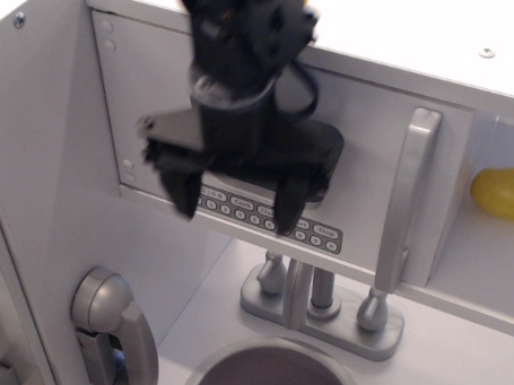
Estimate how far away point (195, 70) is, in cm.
30.9
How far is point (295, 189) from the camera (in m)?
0.352
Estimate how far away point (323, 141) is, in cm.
34.6
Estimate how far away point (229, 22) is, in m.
0.280
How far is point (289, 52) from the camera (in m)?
0.295
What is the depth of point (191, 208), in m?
0.400
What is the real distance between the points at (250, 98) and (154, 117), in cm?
7.4
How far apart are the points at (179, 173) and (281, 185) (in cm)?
5.5
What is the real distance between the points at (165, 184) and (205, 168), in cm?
2.3
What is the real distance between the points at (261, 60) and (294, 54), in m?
0.025
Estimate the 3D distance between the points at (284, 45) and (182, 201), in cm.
12.5
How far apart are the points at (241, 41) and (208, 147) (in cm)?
7.7
